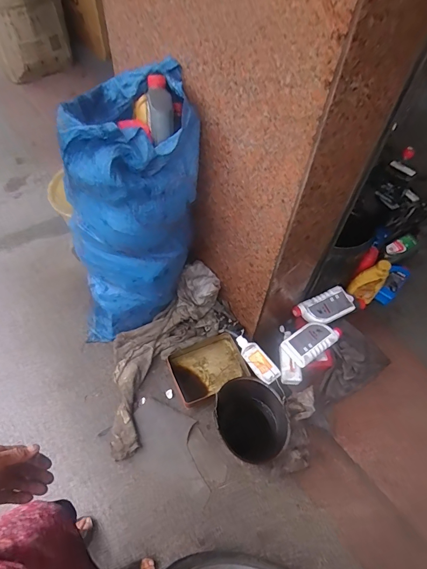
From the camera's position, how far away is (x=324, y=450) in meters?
1.198

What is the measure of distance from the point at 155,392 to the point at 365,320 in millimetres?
921

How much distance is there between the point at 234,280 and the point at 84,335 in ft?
2.208

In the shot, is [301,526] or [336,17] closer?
[336,17]

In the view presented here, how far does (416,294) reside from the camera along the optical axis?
165.7cm

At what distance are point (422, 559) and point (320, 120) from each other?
1303mm

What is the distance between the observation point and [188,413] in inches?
49.42

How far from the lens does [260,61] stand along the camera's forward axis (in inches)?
31.71

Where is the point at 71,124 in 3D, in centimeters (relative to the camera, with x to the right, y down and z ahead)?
(-33.1, -35.9, 86.7)

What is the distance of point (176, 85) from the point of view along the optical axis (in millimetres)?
957

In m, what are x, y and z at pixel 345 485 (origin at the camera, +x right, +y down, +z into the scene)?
(0.453, 0.703, 1.169)

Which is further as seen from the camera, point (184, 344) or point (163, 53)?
point (184, 344)

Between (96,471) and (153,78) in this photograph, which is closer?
(153,78)

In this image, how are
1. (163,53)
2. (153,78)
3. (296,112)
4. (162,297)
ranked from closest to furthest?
1. (296,112)
2. (153,78)
3. (163,53)
4. (162,297)

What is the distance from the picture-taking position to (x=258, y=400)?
1.264 meters

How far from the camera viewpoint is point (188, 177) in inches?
40.21

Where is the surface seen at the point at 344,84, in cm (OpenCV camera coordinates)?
(23.1, -34.8, 70.5)

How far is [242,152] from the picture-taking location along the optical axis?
956mm

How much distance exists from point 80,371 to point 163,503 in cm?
58.5

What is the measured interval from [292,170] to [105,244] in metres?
0.575

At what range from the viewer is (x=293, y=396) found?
4.147 ft

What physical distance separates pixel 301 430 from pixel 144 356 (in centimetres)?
63.6

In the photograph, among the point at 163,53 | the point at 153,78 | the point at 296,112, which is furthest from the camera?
the point at 163,53
